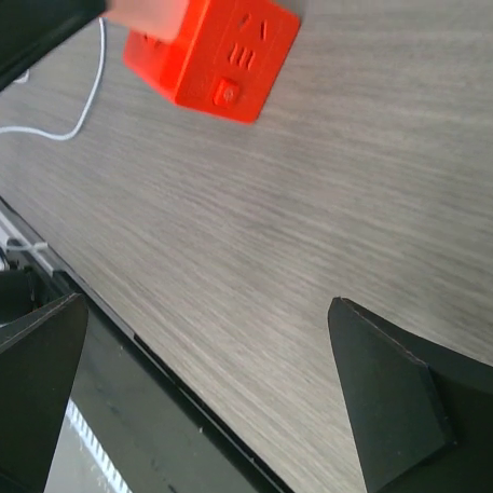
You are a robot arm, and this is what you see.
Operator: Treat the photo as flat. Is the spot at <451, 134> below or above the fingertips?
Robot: above
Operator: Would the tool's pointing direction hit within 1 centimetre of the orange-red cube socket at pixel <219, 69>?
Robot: no
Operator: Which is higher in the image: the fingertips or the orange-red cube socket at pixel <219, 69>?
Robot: the orange-red cube socket at pixel <219, 69>
